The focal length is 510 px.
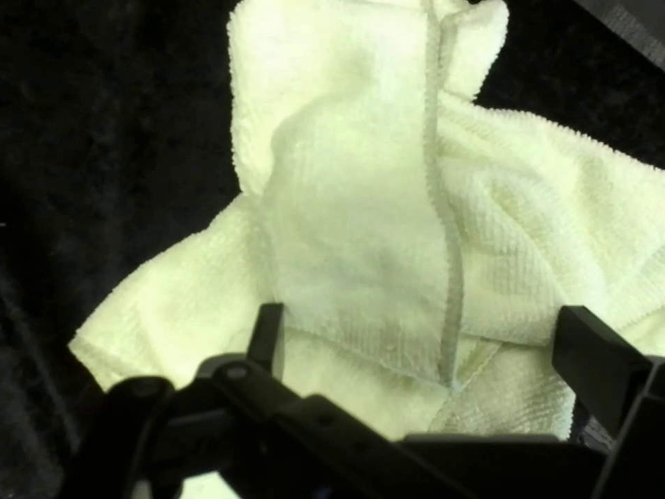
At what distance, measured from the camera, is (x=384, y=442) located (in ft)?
0.28

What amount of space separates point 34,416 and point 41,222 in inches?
2.91

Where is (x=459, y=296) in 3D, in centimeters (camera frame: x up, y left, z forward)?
(-1.4, -3.9, 15.6)

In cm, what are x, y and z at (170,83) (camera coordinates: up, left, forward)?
(6.3, 6.2, 19.3)

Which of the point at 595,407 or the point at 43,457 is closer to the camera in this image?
the point at 595,407

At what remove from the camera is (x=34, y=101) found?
0.19m

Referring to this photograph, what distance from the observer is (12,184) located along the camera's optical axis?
18.7 centimetres

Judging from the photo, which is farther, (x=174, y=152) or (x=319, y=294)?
(x=174, y=152)

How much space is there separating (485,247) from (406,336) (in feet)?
0.12

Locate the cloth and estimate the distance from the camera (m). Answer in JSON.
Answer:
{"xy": [359, 229], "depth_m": 0.158}

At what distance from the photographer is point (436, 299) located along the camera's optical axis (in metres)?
0.16

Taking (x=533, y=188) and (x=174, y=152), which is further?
(x=174, y=152)

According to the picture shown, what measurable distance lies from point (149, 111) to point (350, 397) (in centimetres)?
12.9

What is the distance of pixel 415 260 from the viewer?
156 millimetres

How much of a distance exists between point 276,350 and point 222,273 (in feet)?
0.19

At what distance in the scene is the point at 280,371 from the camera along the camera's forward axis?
0.14 meters

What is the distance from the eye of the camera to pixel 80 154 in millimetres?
190

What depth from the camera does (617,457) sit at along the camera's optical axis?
81 mm
